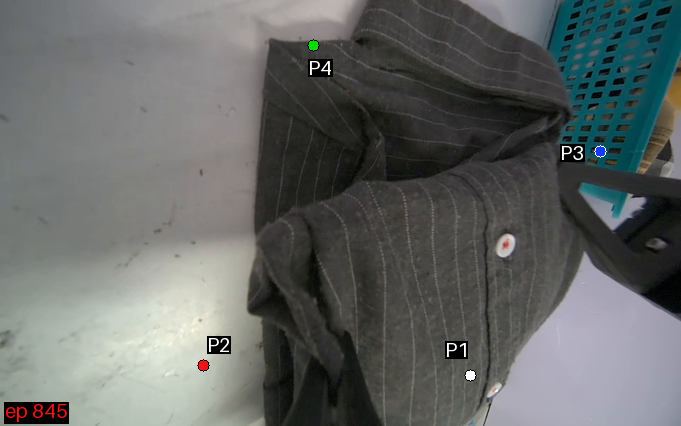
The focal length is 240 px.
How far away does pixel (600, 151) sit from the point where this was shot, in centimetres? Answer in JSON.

{"value_cm": 25.1}

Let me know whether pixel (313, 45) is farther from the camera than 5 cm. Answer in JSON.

{"value": true}

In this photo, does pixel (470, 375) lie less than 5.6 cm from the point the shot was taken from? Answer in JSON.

{"value": false}

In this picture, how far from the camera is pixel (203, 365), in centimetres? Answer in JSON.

{"value_cm": 11.8}

